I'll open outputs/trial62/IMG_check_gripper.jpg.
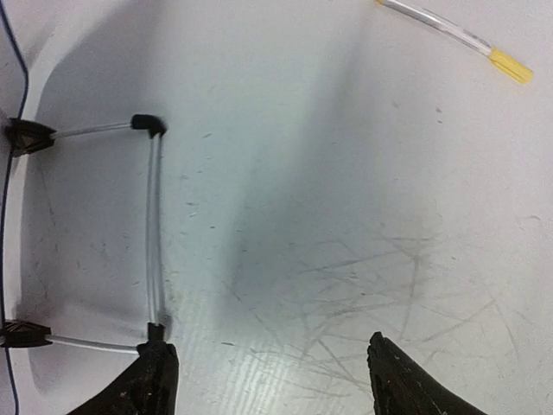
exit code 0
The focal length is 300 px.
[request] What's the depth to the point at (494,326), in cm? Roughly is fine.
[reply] The point at (494,326) sits about 15 centimetres away.
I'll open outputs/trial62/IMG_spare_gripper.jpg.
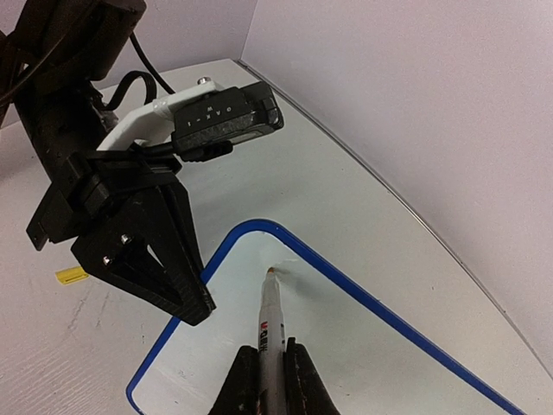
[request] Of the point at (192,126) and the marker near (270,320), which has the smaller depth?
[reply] The marker near (270,320) is in front.
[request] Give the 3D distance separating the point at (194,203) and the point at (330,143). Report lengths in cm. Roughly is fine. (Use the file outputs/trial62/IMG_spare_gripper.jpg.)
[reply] Straight line: 29 centimetres.
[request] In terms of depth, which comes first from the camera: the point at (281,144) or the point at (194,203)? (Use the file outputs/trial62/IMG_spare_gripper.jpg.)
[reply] I'd say the point at (194,203).
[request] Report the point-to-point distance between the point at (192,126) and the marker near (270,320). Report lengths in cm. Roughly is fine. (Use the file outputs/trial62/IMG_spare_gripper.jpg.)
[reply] About 9 centimetres apart.
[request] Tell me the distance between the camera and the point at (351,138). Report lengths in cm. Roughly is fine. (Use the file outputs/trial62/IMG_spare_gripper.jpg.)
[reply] That's 57 centimetres.
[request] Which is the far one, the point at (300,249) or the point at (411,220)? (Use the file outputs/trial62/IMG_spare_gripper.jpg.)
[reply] The more distant is the point at (411,220).
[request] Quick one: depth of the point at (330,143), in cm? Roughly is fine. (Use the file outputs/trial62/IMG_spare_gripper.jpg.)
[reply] About 54 centimetres.
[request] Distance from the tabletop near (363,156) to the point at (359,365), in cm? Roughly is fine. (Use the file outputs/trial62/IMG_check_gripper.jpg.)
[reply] About 13 centimetres apart.
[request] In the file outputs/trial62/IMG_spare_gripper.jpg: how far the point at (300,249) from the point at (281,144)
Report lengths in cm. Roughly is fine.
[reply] They're about 38 centimetres apart.
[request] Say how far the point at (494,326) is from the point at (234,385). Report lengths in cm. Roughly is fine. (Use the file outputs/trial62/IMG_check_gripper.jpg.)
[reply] Roughly 17 centimetres in a straight line.
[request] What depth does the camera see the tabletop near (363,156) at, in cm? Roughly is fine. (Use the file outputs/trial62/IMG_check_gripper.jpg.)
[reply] The camera is 17 centimetres from the tabletop near (363,156).
